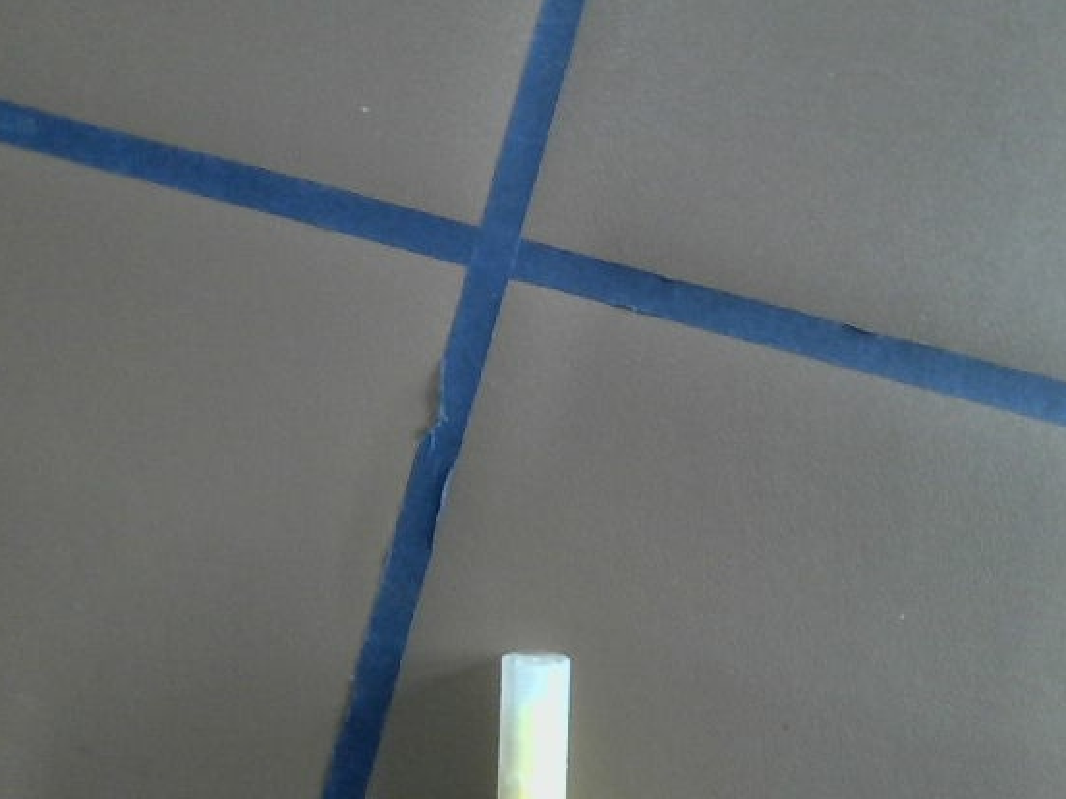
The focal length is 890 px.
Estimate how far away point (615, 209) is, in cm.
21.7
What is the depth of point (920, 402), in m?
0.215
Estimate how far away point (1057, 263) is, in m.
0.217
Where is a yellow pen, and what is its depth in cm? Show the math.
Position in the image: (533, 678)
Edge pixels: (500, 771), (565, 773)
Apparent span = √((565 − 500)² + (773 − 771)²) = 65 px
Real span ≈ 1.5 cm
Depth = focal length × real span ÷ apparent span = 890 × 1.5 ÷ 65 = 20.5 cm
